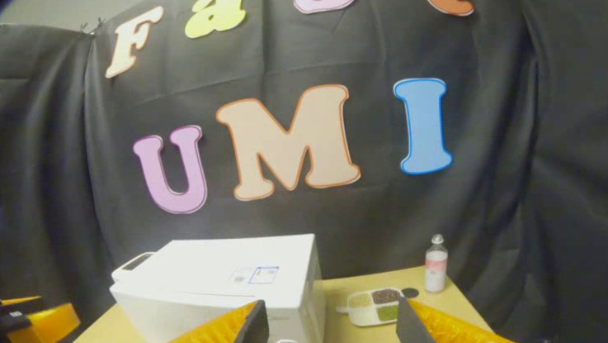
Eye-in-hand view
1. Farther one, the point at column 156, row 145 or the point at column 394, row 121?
The point at column 156, row 145
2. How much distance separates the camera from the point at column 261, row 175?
About 74.9 cm
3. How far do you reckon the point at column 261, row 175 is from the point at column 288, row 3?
About 60.3 cm
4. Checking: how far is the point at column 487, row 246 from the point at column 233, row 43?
About 111.4 cm
